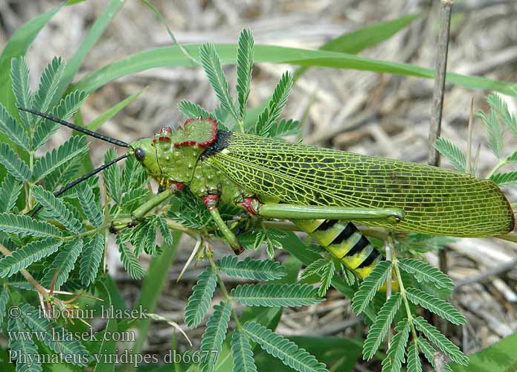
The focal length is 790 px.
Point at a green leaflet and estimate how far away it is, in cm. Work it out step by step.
Location: (276, 294)
Opposite edges: (230, 294), (322, 299)
Size in the image = √((322 − 230)² + (299 − 294)²) = 92 px
Physical size ≈ 1.8 cm
Depth = focal length × physical size / size in the image = 790 × 1.8 / 92 = 15.5 cm
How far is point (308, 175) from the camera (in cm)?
16.1
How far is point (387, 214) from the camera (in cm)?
15.5
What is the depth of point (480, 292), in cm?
21.4
